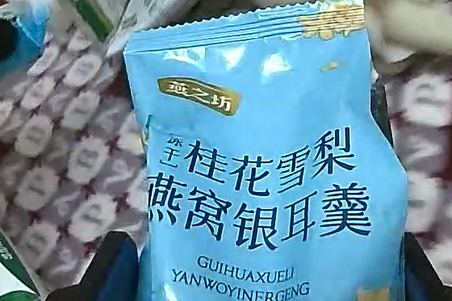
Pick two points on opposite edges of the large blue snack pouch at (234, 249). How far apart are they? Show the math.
Physical size ~ 5.8 cm
Edge pixels: (140, 264), (404, 223)
Size in pixels = sqrt((404 - 140)**2 + (264 - 223)**2) = 267 px
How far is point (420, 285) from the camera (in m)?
0.091
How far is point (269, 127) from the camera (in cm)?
12.3
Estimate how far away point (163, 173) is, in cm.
11.6
